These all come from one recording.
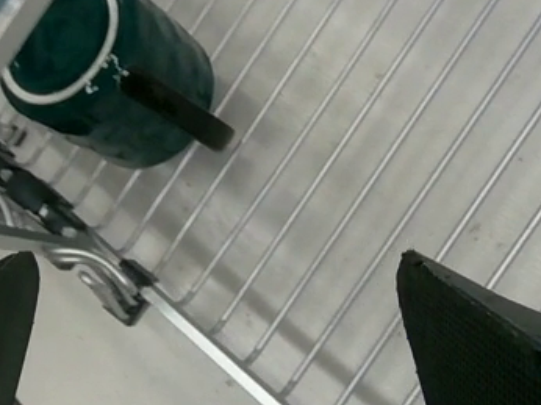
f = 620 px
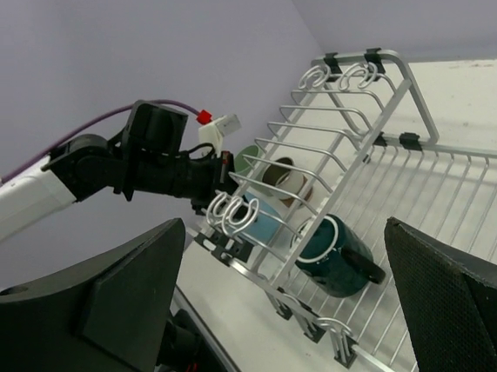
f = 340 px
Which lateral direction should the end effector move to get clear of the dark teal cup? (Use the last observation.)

Left

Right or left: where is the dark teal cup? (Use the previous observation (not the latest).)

Left

